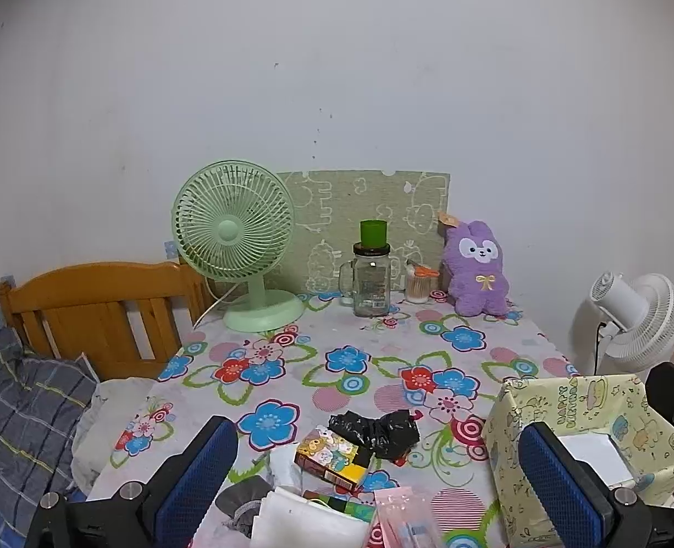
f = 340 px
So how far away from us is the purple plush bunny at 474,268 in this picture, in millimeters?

660 mm

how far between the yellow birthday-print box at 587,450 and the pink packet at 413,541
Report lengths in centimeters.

25.3 cm

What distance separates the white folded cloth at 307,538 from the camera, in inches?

8.1 in

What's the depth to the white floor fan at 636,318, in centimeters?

59.8 cm

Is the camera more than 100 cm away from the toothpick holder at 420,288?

no

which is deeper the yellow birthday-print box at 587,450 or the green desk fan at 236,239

the green desk fan

